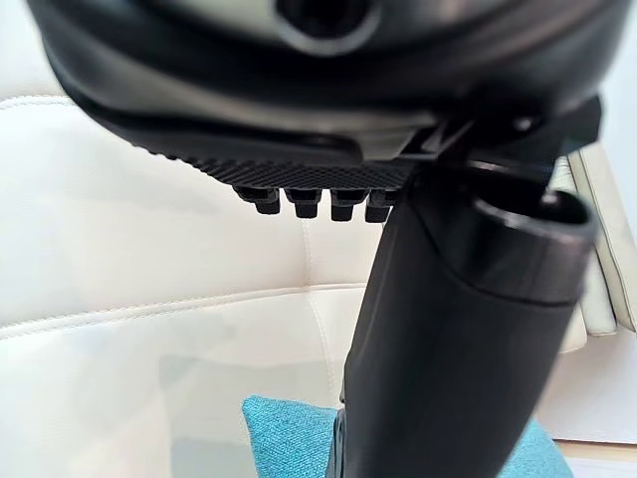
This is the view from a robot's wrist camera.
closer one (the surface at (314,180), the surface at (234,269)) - The surface at (314,180).
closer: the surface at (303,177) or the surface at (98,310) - The surface at (303,177).
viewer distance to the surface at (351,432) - 72 mm.
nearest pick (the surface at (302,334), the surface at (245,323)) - The surface at (245,323).
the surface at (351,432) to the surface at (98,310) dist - 236 mm.
